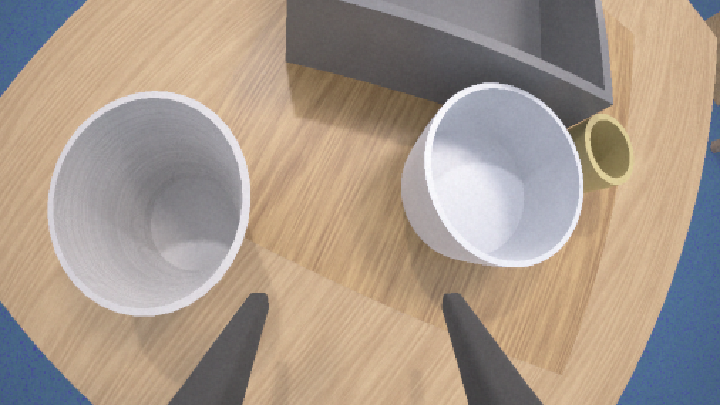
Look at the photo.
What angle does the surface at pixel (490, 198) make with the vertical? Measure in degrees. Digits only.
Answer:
90
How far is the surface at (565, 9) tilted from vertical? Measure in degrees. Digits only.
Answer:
0
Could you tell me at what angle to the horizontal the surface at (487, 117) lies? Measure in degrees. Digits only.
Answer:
84
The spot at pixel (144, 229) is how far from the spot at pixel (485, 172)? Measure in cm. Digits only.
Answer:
22
